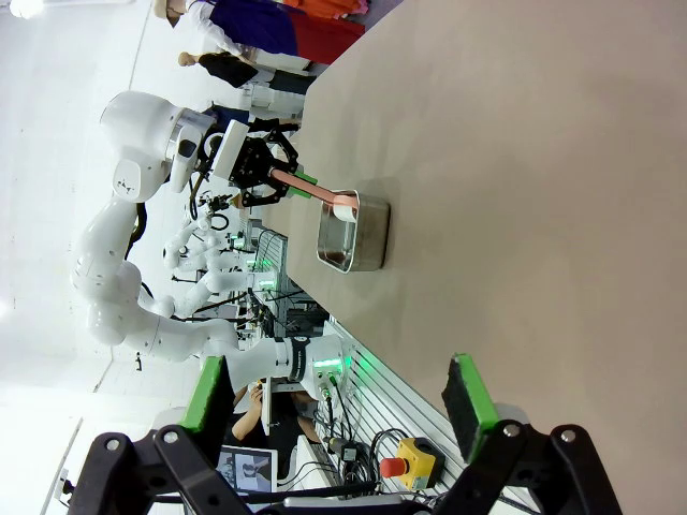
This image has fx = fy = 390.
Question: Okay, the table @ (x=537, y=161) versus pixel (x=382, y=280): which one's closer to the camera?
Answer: the table @ (x=537, y=161)

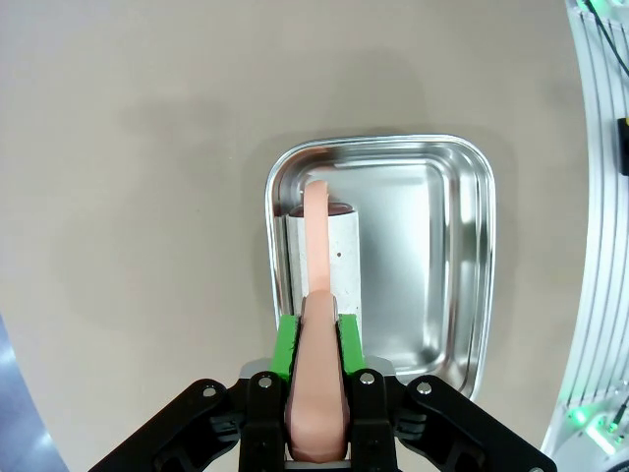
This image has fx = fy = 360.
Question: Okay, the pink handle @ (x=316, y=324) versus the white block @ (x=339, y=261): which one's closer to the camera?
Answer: the pink handle

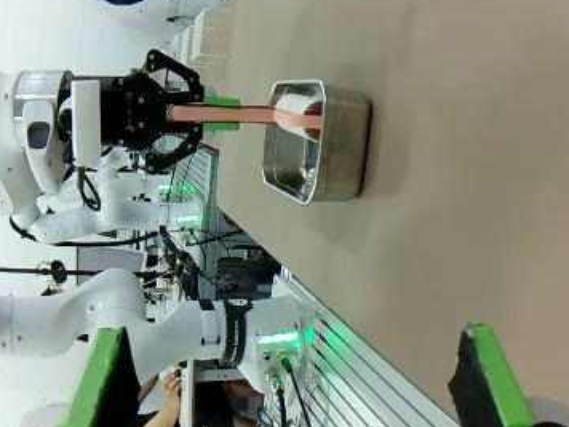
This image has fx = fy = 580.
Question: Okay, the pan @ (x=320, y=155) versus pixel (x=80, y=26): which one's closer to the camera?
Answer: the pan @ (x=320, y=155)

